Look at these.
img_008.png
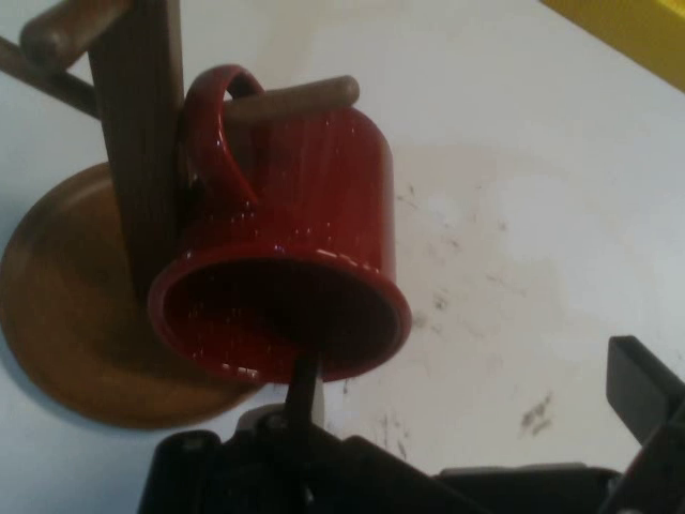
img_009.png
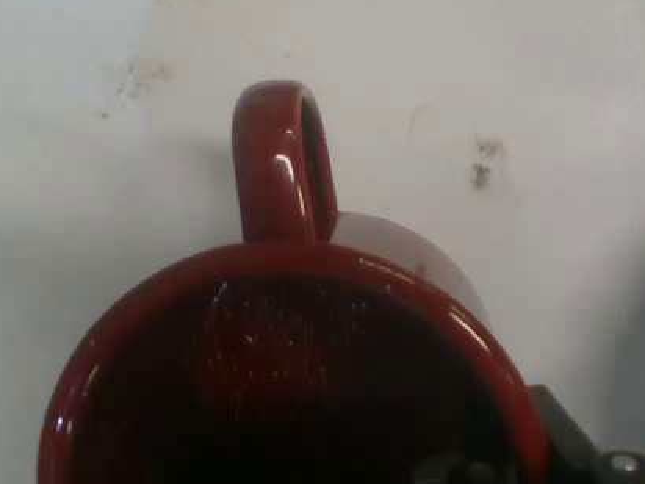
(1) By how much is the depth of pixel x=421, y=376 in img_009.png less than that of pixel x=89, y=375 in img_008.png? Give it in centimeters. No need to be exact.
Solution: 9 cm
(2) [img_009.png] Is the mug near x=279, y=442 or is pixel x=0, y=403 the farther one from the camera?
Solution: pixel x=0, y=403
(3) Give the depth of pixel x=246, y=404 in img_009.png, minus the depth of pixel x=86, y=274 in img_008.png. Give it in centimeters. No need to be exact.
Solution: -11 cm
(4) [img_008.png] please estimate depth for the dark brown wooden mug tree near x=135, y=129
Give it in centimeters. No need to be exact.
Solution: 21 cm
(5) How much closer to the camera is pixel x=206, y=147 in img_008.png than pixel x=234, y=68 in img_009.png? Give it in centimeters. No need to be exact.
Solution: 8 cm
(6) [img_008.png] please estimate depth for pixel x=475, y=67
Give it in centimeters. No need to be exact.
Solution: 47 cm
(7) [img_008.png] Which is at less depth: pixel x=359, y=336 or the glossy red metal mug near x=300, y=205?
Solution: the glossy red metal mug near x=300, y=205
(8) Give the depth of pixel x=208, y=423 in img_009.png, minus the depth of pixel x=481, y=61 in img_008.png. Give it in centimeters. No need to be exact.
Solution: -27 cm
